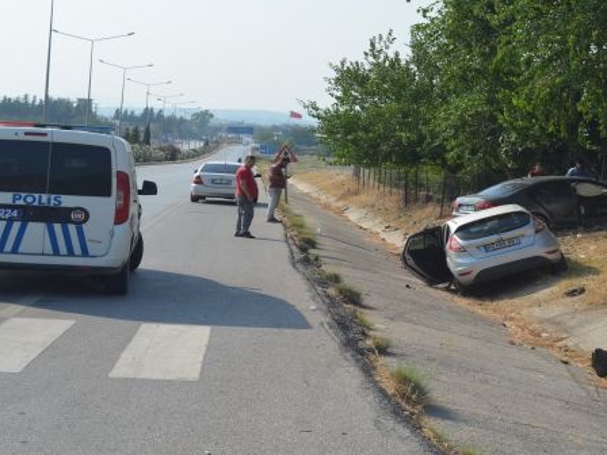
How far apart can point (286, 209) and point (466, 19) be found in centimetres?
973

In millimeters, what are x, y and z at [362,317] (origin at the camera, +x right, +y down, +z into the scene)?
(658, 1005, 11943)

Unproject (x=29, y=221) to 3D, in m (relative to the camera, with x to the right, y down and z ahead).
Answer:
(-2.90, -0.06, 11.33)

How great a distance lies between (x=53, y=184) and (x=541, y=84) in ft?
35.4

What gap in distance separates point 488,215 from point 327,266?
10.0 feet

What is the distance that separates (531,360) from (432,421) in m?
4.92

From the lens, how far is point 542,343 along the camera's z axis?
44.7 ft

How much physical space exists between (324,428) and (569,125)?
55.4ft

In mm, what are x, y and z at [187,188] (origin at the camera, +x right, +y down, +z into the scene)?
(-4913, -1638, 45425)

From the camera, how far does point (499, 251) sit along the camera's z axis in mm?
16660

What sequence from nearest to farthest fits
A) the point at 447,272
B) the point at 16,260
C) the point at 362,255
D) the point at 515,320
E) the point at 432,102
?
the point at 16,260, the point at 515,320, the point at 447,272, the point at 362,255, the point at 432,102

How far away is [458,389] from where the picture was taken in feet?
28.5

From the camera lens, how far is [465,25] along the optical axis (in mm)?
25095

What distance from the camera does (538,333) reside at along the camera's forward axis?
14308 millimetres

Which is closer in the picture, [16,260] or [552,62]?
[16,260]

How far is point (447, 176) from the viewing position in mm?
31625

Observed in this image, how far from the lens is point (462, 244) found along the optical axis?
16.9 m

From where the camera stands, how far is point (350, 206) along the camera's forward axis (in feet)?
147

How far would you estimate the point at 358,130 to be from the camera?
121 feet

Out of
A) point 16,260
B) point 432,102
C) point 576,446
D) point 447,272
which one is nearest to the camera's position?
point 576,446

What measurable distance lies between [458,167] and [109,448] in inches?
1091

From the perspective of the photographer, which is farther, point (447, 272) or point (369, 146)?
point (369, 146)

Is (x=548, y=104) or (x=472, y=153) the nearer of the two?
(x=548, y=104)
